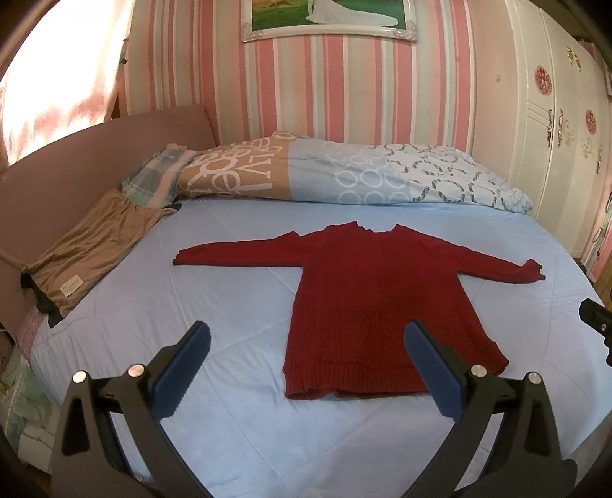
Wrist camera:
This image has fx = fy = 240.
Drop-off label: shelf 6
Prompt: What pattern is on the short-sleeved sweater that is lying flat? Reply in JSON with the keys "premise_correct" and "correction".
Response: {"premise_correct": false, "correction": "The sweater has long sleeves, not short ones; it has a knitted texture."}

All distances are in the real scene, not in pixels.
Prompt: How far is pixel (273, 242) located from pixel (171, 400)? Roughly is fine.
Response: roughly 64 cm

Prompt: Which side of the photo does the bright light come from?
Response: The left, through a curtained window

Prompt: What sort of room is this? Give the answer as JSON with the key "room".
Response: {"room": "bedroom"}

Prompt: When you look at this picture and think about how far things are from the camera, which would you say is nearer, pixel (273, 242) or pixel (453, 146)?
Response: pixel (273, 242)

Prompt: Compare the bed at (230, 383) with the spot at (344, 176): which one is closer to the camera?
Response: the bed

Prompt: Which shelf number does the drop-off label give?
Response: The label gives shelf 6.

Prompt: Would pixel (412, 116) be more than 320 cm from the camera in this shot?
Response: nope

